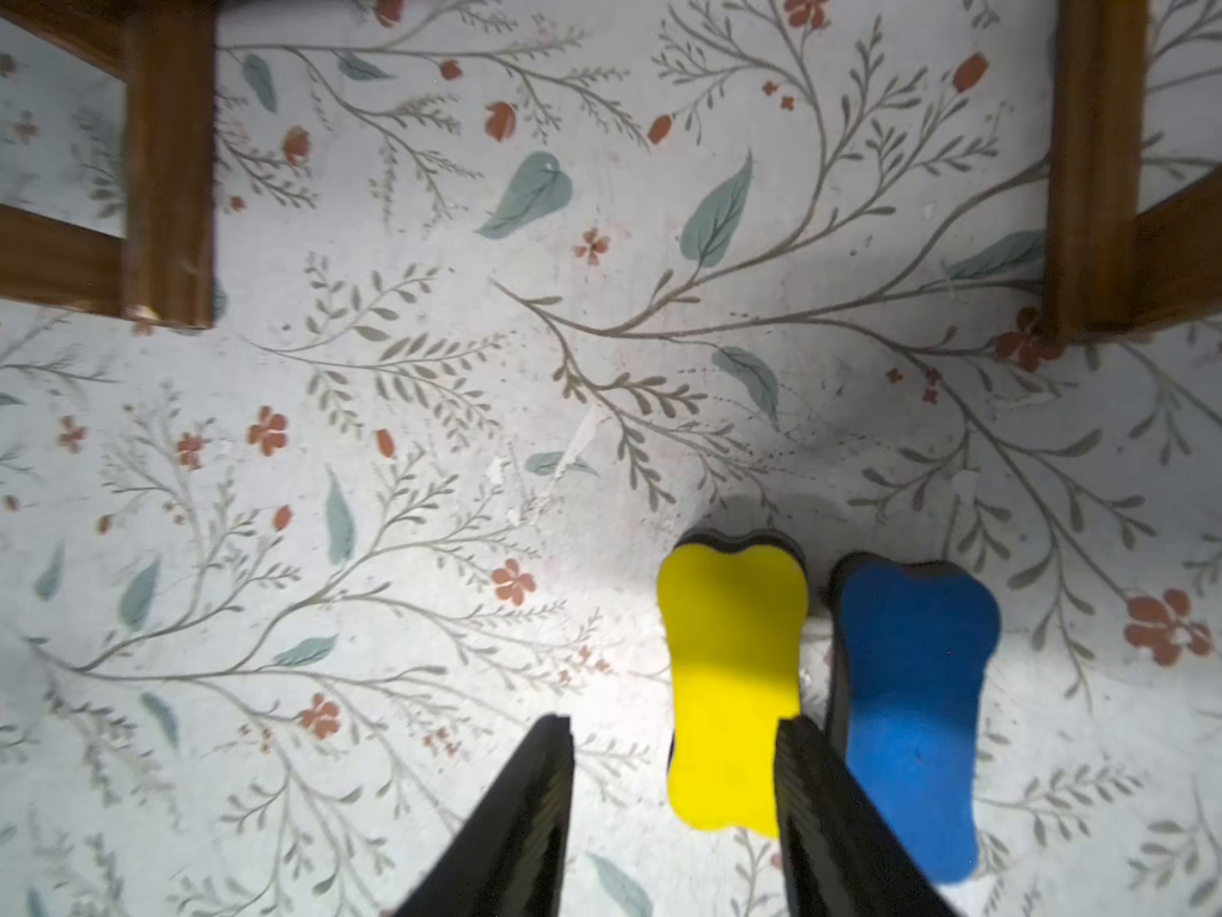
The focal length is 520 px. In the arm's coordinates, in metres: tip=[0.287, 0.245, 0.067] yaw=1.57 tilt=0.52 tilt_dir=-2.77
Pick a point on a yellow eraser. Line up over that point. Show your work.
Yellow eraser: at (726, 675)
Where the gripper would land: (711, 659)
Error right in the picture ≈ 0.004 m
Error up in the picture ≈ -0.004 m
Picture right, in the arm's axes = (cos(yaw), sin(yaw)) = (cos(1.57), sin(1.57)) = (0.001, 1.000)
Picture up, in the arm's axes = (-sin(yaw), cos(yaw)) = (-1.000, 0.001)
Move = error right * picture right + error up * picture up = 0.004 * (0.001, 1.000) + (-0.004) * (-1.000, 0.001) = (0.004, 0.004) m
New position = tip + move = (0.287, 0.245) + (0.004, 0.004) = (0.291, 0.249) m
Length of the move = sqrt(0.004^2 + 0.004^2) = 0.006 m
Lined up before moving (within 0.02 m)? 0.006 < 0.02, so yes
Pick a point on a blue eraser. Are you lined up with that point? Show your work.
Blue eraser: at (912, 700)
Where the gripper would land: (711, 659)
Error right in the picture ≈ 0.049 m
Error up in the picture ≈ -0.005 m
Picture right, in the arm's axes = (cos(yaw), sin(yaw)) = (cos(1.57), sin(1.57)) = (0.001, 1.000)
Picture up, in the arm's axes = (-sin(yaw), cos(yaw)) = (-1.000, 0.001)
Move = error right * picture right + error up * picture up = 0.049 * (0.001, 1.000) + (-0.005) * (-1.000, 0.001) = (0.005, 0.049) m
New position = tip + move = (0.287, 0.245) + (0.005, 0.049) = (0.292, 0.294) m
Length of the move = sqrt(0.005^2 + 0.049^2) = 0.049 m
Lined up (within 0.02 m)? 0.049 >= 0.02, so no
